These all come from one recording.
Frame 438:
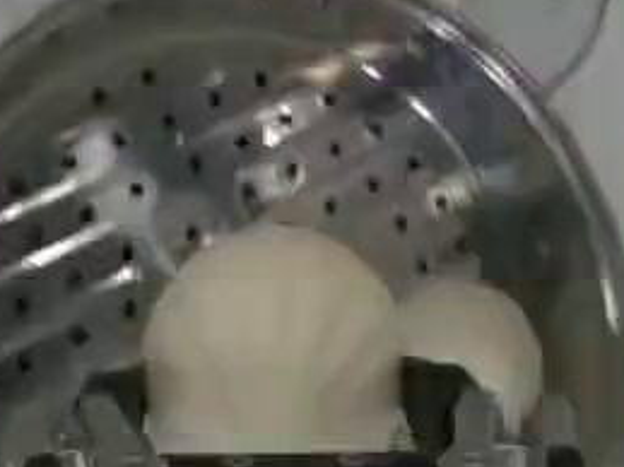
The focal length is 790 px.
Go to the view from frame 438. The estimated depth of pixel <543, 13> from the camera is 60 centimetres.
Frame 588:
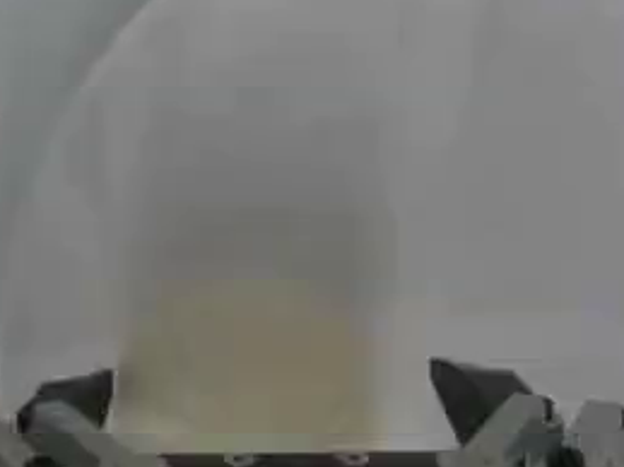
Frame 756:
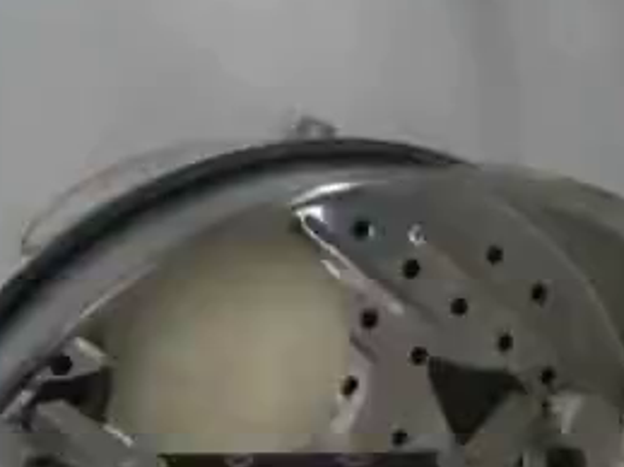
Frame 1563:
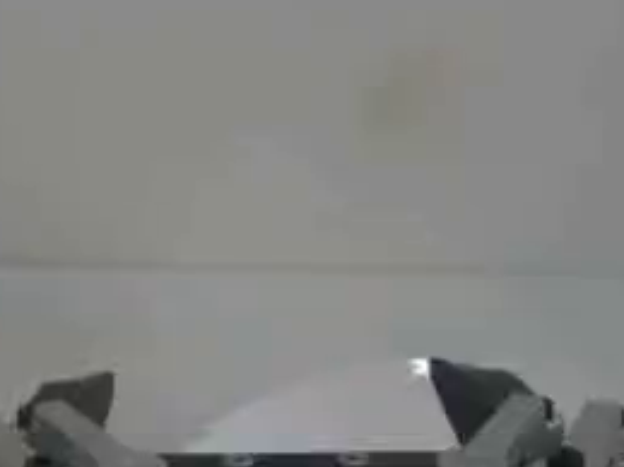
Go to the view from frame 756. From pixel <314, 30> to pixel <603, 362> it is 21 centimetres.
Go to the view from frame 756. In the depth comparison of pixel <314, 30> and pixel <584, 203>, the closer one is pixel <584, 203>.
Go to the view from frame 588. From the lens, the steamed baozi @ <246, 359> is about 25 centimetres away.
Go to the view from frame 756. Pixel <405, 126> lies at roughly 43 centimetres from the camera.
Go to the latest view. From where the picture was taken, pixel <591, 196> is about 62 centimetres away.
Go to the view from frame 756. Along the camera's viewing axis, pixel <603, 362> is 32 centimetres out.
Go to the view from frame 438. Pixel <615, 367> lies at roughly 33 centimetres from the camera.
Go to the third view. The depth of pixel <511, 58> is 46 centimetres.
